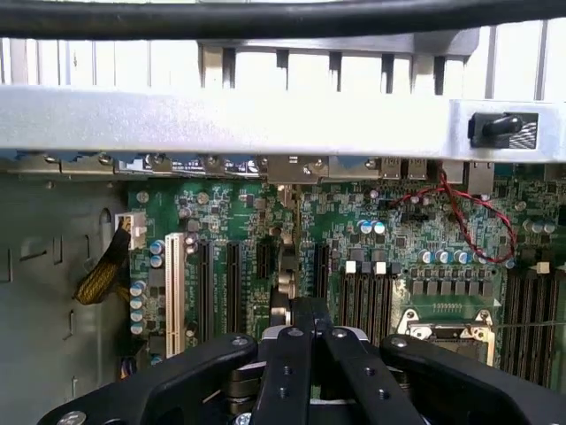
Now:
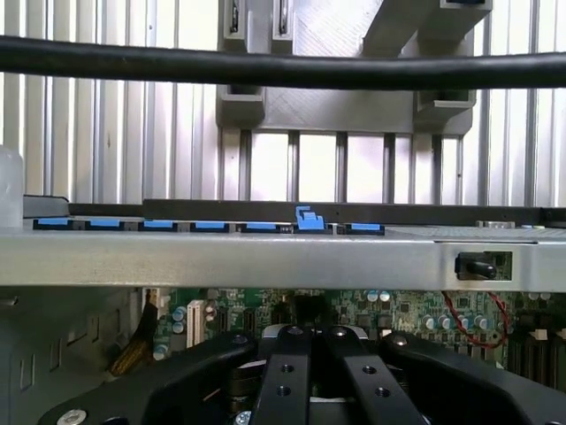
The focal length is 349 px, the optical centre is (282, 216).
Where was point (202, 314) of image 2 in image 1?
[181, 247]
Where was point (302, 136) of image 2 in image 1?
[291, 56]
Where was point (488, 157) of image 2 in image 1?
[495, 82]
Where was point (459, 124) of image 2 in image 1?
[465, 43]
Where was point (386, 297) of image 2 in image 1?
[381, 229]
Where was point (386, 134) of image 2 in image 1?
[384, 54]
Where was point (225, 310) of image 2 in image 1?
[206, 242]
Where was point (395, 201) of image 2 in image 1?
hidden
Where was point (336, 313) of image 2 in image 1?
[327, 246]
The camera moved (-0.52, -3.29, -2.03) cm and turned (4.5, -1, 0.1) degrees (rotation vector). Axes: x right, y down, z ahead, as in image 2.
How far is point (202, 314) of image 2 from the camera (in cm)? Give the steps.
In image 1: (181, 247)
Lens distortion: small
Without the rotation = (181, 247) rotated by (-4.5, 1, -0.1) degrees = (187, 275)
Shift in y = 275 - 314 = -39 px
Pixels from centre = 275 - 216 = 59 px
Depth = (focal length · move down - pixels from centre · move ahead) / shift = (349 · (-3.29) - 59 · (-2.03)) / (-39) = (-1148.21 - (-119.77)) / (-39) = -1028.44 / (-39) = 26.4 cm
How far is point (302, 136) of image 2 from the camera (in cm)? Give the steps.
In image 1: (291, 56)
Lens distortion: small
Without the rotation = (291, 56) rotated by (-4.5, 1, -0.1) degrees = (296, 88)
Shift in y = 88 - 136 = -48 px
Pixels from centre = 88 - 216 = -128 px
Depth = (focal length · move down - pixels from centre · move ahead) / shift = (349 · (-3.29) - (-128) · (-2.03)) / (-48) = (-1148.21 - 259.84) / (-48) = -1408.05 / (-48) = 29.3 cm
